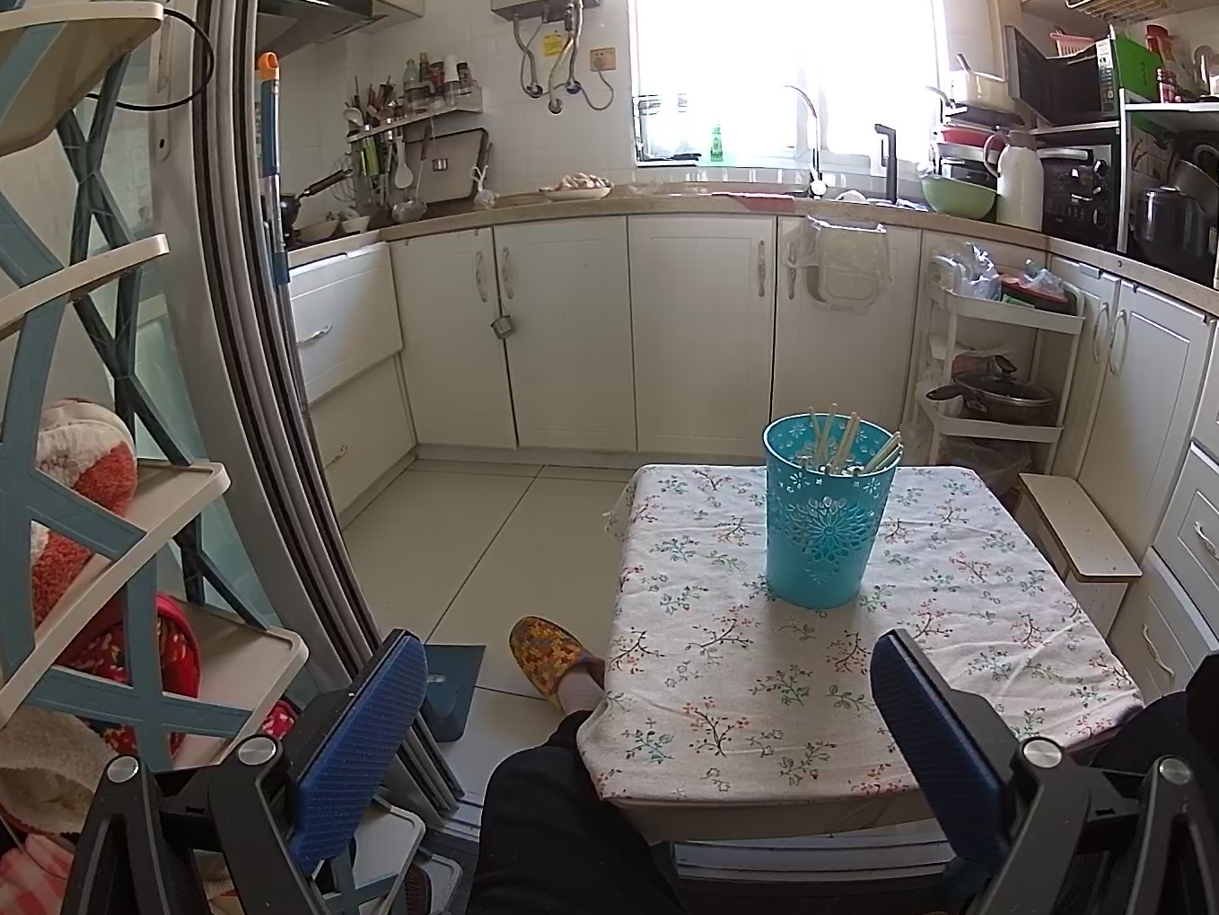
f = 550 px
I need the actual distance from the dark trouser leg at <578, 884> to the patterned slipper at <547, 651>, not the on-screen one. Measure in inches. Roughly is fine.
24 inches
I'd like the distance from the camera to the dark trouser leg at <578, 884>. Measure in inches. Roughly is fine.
11 inches
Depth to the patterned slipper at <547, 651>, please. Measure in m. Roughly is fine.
0.89 metres
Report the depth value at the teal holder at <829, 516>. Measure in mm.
451 millimetres
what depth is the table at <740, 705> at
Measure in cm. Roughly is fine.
41 centimetres
